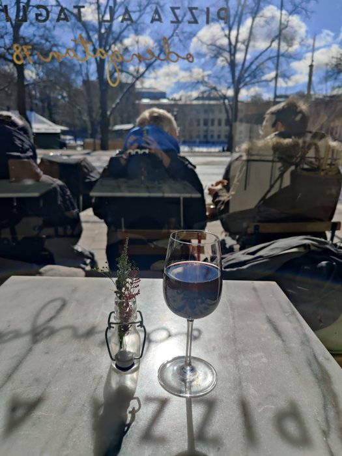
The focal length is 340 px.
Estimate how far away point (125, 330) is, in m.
0.812
